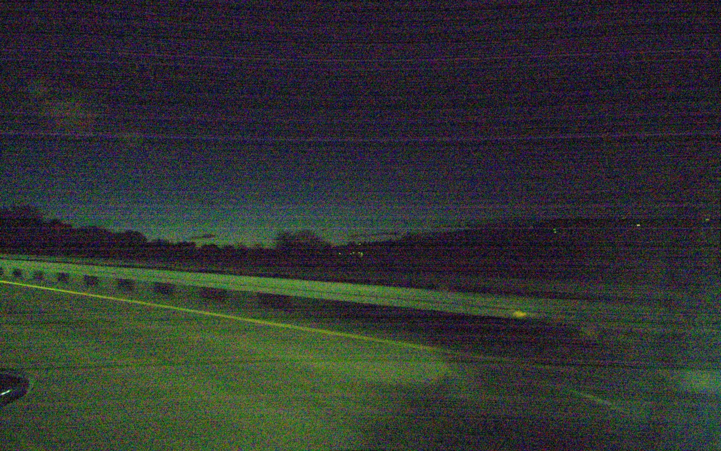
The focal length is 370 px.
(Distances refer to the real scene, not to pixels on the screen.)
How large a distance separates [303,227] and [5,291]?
1363 inches

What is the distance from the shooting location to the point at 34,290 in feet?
34.3

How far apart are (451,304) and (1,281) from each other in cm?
7380

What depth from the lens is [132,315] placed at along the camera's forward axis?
7059 mm

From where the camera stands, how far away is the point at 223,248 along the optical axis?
35.3 m

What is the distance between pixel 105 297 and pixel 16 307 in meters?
1.65

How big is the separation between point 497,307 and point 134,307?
5547cm

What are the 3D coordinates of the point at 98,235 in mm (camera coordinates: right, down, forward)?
(-22184, 243, 31186)

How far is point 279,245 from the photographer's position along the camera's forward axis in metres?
45.0

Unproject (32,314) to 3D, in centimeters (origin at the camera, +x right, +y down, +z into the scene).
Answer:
(-653, 156, 732)

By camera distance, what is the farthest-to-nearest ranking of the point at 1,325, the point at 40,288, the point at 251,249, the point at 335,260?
1. the point at 335,260
2. the point at 251,249
3. the point at 40,288
4. the point at 1,325

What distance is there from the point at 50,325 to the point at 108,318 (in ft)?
2.69

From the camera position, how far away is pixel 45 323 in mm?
6494

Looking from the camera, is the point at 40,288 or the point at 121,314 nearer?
the point at 121,314

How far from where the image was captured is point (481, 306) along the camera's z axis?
188 feet

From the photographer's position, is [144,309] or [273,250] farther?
[273,250]

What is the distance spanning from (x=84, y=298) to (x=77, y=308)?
65.0 inches

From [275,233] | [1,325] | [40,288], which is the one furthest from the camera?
[275,233]

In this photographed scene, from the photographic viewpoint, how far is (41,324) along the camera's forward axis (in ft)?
20.8

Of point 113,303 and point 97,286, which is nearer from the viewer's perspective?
point 113,303

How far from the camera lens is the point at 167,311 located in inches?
291

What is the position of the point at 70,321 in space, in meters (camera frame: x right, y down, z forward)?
(-5.24, 1.54, 6.65)

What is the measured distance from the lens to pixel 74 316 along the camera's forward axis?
23.0 feet
